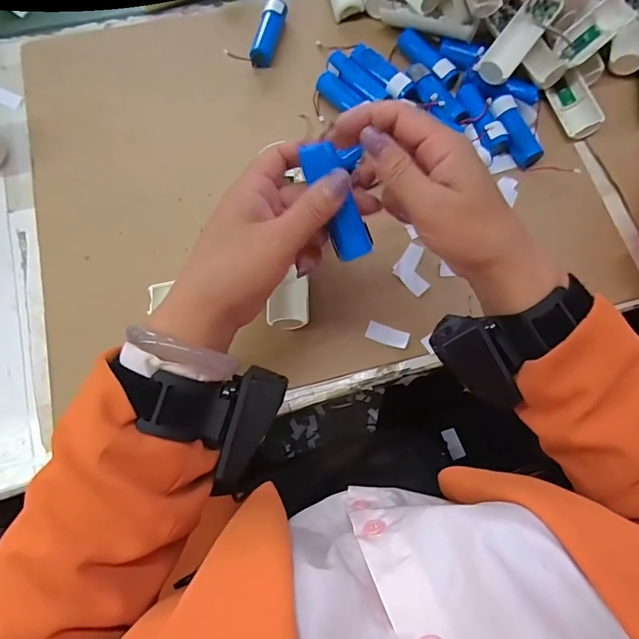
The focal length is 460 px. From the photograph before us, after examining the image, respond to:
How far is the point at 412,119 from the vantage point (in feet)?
0.893

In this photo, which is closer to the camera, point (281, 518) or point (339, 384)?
point (281, 518)

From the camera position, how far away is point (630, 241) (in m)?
0.416

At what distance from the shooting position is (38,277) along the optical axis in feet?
1.322

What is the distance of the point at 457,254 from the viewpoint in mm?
271

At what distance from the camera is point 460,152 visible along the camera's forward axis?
10.40 inches

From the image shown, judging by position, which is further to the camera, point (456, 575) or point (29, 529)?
point (29, 529)

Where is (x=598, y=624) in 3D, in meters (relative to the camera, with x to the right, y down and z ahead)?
(0.112, 0.123, 0.185)

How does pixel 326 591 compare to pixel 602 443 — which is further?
pixel 602 443

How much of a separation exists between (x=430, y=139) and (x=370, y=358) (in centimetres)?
18.1

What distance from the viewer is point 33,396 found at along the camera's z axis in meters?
0.368

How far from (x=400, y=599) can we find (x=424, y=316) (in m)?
0.230

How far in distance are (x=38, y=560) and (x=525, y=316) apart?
0.971 ft

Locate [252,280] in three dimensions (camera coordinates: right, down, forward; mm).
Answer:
(-38, -23, 266)

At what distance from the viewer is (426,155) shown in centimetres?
27.2

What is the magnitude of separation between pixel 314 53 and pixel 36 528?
475 millimetres

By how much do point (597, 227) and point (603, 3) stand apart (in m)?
0.226

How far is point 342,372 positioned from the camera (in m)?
0.384

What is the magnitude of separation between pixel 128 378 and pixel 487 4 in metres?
0.451

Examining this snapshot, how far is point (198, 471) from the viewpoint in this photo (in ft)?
0.912

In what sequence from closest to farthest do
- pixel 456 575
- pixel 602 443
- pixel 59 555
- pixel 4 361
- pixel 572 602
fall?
pixel 572 602, pixel 456 575, pixel 59 555, pixel 602 443, pixel 4 361

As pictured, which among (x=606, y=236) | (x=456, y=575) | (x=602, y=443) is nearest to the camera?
(x=456, y=575)

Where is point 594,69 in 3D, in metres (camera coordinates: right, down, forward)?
(0.273, -0.247, 0.455)
